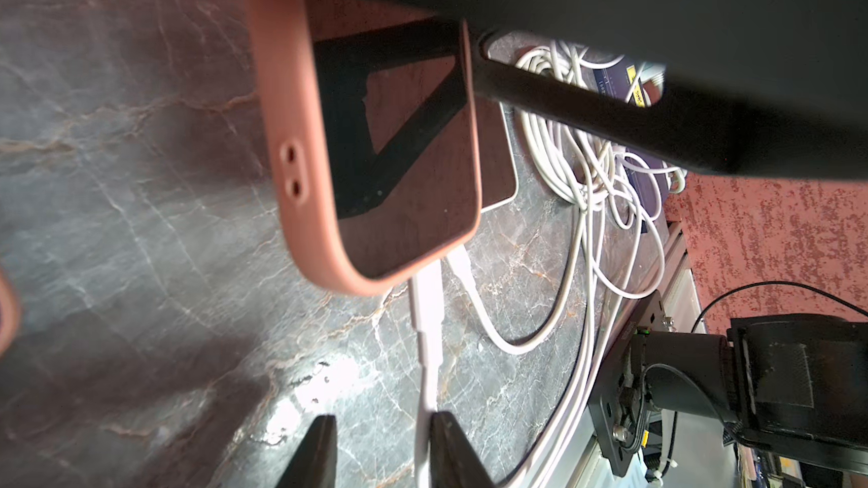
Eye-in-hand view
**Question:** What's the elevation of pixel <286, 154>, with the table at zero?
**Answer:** 0.08 meters

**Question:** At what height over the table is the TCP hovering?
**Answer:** 0.04 meters

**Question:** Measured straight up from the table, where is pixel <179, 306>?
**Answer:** 0.00 meters

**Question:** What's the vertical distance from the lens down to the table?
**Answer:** 0.12 meters

